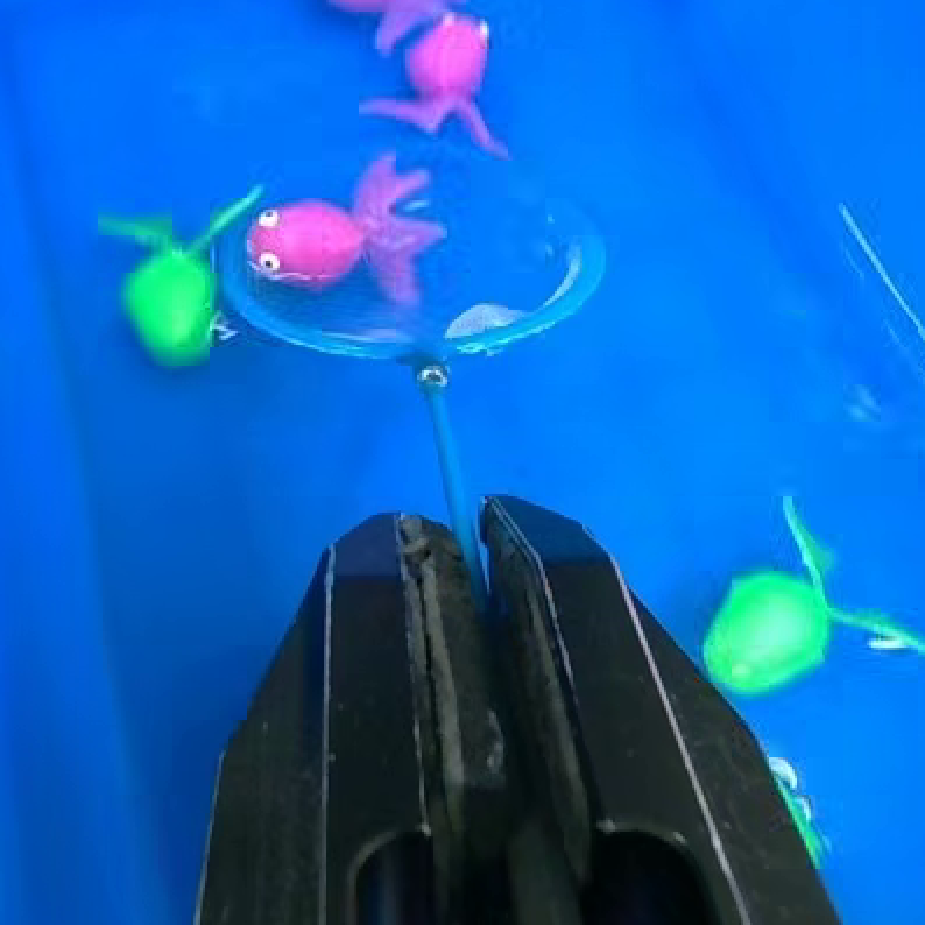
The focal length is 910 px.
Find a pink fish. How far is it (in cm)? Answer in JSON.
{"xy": [306, 243], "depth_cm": 17.6}
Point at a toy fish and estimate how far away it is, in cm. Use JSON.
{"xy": [446, 61], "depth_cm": 20.1}
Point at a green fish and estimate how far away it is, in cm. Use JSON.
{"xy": [171, 290], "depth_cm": 17.0}
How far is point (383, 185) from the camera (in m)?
0.197
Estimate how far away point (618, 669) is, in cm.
6.5
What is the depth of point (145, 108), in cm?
21.0
